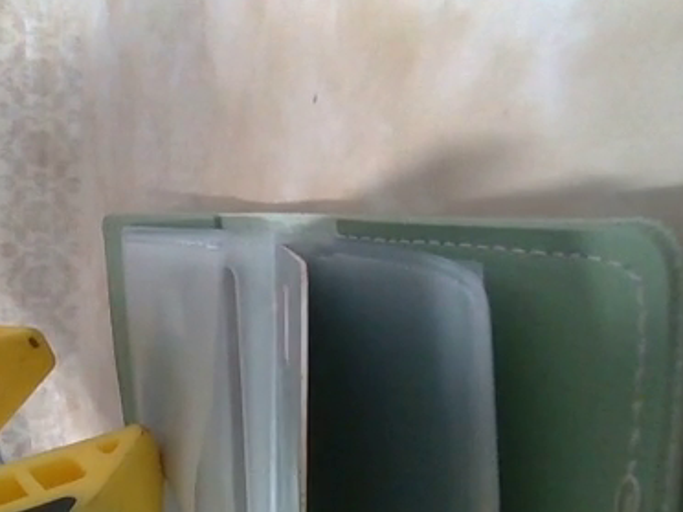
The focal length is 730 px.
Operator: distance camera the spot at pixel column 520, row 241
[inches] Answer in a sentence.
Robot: The z-distance from the camera to the spot at pixel column 520, row 241 is 3.3 in.
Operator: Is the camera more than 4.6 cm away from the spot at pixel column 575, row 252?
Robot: yes
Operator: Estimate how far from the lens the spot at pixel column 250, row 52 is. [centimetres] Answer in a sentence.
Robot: The depth of the spot at pixel column 250, row 52 is 14.8 cm.
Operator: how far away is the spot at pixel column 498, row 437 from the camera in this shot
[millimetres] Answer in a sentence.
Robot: Seen from the camera, the spot at pixel column 498, row 437 lies at a depth of 86 mm.
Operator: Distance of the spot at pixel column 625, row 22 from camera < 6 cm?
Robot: no
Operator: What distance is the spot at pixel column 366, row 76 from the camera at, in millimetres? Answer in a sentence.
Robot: The z-distance from the camera to the spot at pixel column 366, row 76 is 115 mm.
